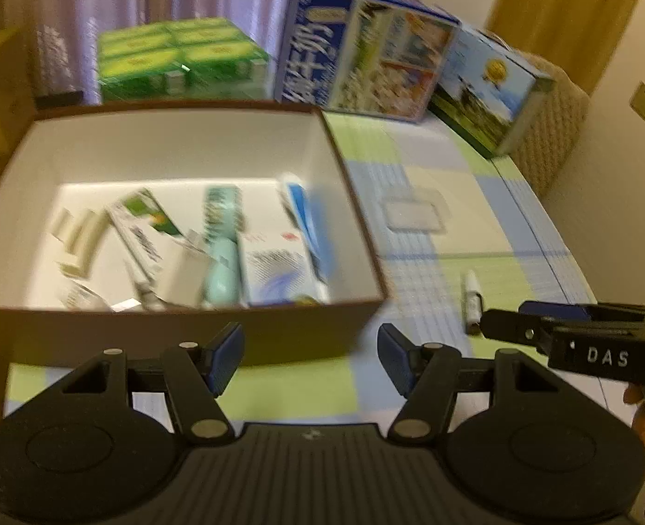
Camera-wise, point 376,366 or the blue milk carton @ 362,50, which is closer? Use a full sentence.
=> Measured from the camera, the closer of point 376,366 and the blue milk carton @ 362,50 is point 376,366.
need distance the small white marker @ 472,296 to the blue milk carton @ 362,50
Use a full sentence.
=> The Euclidean distance from the small white marker @ 472,296 to the blue milk carton @ 362,50 measures 0.404 m.
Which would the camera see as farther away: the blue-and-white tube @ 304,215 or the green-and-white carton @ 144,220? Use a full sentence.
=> Looking at the blue-and-white tube @ 304,215 and the green-and-white carton @ 144,220, the one further back is the blue-and-white tube.
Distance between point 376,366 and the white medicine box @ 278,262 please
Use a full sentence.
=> The actual distance between point 376,366 and the white medicine box @ 278,262 is close to 0.137 m.
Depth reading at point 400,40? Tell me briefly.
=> The distance from the camera to point 400,40 is 0.463 m.
